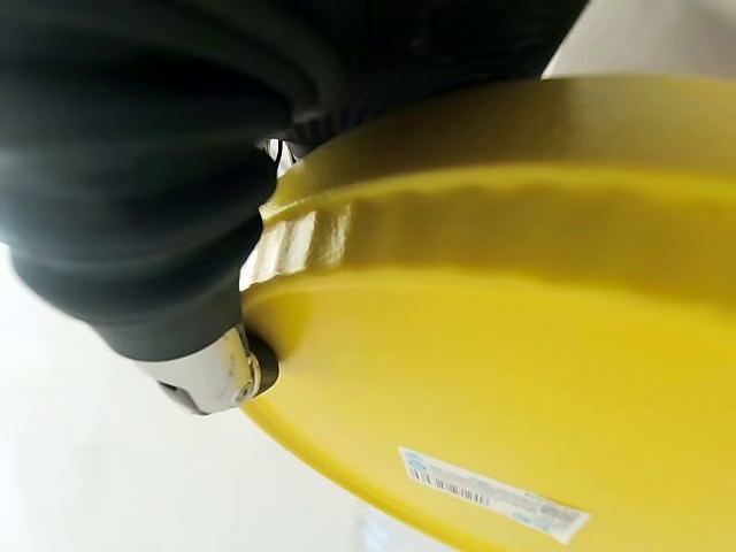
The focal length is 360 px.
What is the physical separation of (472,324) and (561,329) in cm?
1.8

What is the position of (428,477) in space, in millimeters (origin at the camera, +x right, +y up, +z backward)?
(36, -83, -166)

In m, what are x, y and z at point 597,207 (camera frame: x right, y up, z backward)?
(0.034, 0.012, -0.050)

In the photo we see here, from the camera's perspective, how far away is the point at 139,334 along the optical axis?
69mm

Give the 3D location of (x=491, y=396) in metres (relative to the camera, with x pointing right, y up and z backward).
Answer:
(0.040, -0.028, -0.103)

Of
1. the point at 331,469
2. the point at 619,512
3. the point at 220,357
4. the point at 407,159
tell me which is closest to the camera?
the point at 407,159

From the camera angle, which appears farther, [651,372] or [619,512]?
[619,512]

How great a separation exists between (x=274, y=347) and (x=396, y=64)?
0.090 meters

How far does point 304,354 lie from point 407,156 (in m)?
0.076

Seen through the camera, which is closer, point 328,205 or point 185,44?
point 185,44

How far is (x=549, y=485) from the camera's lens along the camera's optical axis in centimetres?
12.9

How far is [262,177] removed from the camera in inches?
2.48

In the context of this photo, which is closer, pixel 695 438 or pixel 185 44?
pixel 185 44

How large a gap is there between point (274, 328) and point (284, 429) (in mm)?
97

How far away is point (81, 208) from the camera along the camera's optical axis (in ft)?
0.155

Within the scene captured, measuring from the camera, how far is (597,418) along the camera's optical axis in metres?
0.092

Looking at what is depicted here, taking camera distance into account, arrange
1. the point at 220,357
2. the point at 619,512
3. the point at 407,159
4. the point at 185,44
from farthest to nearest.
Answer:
the point at 619,512 > the point at 220,357 > the point at 407,159 > the point at 185,44

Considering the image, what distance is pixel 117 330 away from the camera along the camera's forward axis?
0.066 m

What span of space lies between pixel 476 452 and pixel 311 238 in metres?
0.105

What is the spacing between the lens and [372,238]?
0.065 metres

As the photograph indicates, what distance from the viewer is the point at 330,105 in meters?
0.073

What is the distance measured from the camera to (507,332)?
8.1cm

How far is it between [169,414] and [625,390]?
54.7 cm
